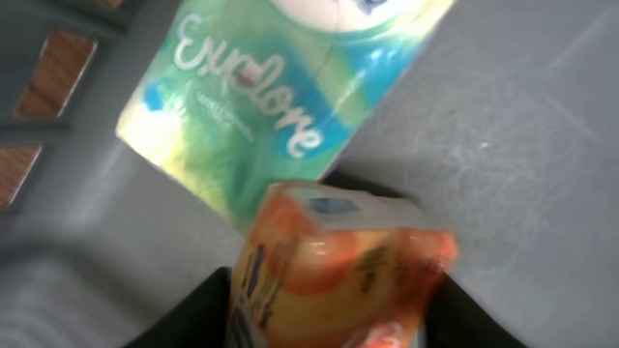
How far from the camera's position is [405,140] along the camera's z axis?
0.322 feet

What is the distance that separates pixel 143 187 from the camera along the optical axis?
112mm

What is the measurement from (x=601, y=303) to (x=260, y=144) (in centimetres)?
12.1

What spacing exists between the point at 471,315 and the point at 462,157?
4.9 centimetres

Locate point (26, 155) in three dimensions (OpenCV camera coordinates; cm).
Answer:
(-8.4, -0.6, 9.2)

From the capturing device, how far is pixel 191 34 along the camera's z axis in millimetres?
71

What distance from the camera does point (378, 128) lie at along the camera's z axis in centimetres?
9.8

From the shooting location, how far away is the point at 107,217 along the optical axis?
117 mm

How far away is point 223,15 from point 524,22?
81 mm

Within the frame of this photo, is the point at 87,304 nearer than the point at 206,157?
No

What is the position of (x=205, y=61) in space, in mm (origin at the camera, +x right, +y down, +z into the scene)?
(-24, -26, 72)

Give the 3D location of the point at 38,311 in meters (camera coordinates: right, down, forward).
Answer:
(-0.117, 0.059, 0.133)

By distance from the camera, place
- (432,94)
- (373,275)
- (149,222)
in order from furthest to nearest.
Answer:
(149,222)
(432,94)
(373,275)

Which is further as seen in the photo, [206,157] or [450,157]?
[450,157]

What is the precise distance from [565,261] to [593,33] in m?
0.069

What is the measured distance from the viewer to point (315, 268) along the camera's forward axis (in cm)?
6.2

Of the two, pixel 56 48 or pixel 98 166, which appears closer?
pixel 56 48

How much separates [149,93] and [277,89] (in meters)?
0.032

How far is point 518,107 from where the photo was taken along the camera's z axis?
0.092 meters

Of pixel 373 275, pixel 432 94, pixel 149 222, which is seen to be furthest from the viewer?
pixel 149 222

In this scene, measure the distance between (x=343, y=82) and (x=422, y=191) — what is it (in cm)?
5.1

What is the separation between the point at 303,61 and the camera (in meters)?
0.068

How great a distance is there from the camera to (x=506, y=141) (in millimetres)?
95
